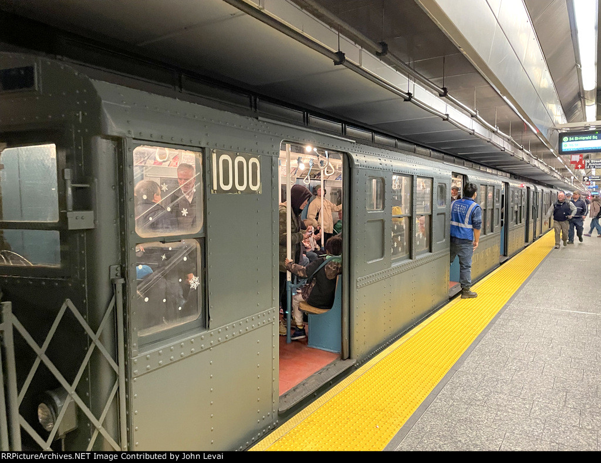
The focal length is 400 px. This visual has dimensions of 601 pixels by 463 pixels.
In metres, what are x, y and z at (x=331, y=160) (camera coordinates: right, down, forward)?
(0.61, -1.40, 7.97)

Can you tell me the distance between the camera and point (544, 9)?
759 cm

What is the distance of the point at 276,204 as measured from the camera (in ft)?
10.3

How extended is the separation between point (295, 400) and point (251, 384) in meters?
0.71

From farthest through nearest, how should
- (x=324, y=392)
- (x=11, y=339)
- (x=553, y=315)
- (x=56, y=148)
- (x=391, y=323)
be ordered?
(x=553, y=315) > (x=391, y=323) > (x=324, y=392) > (x=56, y=148) > (x=11, y=339)

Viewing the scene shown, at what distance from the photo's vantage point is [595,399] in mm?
3621

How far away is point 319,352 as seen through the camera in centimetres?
450

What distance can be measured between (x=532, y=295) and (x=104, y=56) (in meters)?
7.68

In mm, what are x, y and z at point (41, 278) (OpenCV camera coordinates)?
(-1359, 245, 2109)

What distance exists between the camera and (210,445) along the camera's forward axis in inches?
101

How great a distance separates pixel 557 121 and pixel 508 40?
8.33 metres

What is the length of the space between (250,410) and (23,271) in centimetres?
172

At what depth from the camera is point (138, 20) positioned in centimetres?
223

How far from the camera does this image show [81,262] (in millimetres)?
1991

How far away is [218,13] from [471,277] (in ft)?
25.0

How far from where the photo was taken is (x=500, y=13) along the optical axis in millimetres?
5289

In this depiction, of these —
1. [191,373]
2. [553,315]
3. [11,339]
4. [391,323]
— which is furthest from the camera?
[553,315]

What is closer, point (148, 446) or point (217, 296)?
point (148, 446)

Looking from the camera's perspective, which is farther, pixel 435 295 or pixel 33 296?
pixel 435 295

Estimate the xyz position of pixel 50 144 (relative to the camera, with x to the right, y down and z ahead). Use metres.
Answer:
(-1.29, -0.45, 2.08)

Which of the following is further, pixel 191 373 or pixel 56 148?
pixel 191 373

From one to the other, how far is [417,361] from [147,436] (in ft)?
10.2

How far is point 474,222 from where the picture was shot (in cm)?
719
